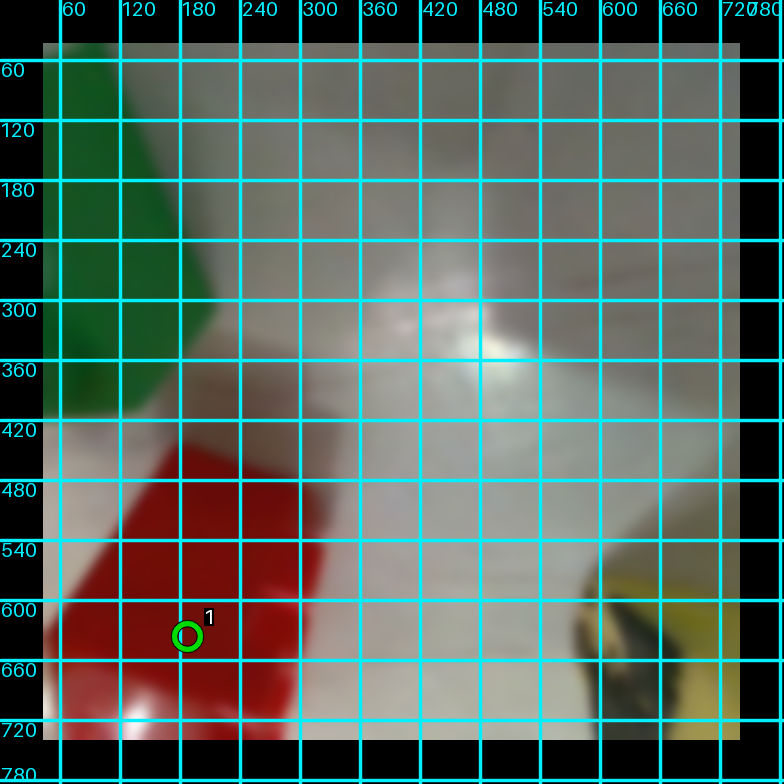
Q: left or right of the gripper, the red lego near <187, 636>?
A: Left.
